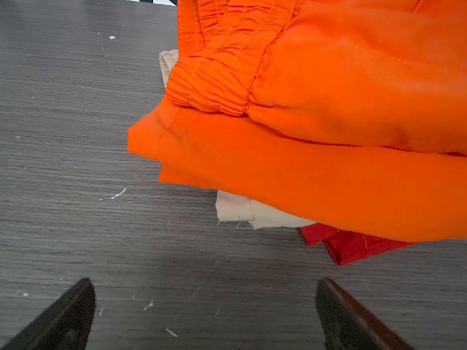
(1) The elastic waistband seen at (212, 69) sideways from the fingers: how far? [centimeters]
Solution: Right 0.5 centimetres
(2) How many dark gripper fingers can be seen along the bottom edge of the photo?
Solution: Two
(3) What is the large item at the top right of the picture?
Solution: An orange piece of clothing
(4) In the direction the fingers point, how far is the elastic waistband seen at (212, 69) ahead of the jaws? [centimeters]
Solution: 6.9 centimetres
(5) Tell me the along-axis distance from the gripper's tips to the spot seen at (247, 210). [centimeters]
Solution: 4.1 centimetres
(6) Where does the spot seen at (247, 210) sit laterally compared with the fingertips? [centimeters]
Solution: Right 2.4 centimetres
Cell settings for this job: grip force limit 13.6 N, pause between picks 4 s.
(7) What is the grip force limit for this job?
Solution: The grip force limit is 13.6 N.
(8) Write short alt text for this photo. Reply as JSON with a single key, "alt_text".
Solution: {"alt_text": "A pile of orange, beige and red fabric on a dark grey wood-grain surface, seen from a gripper camera."}
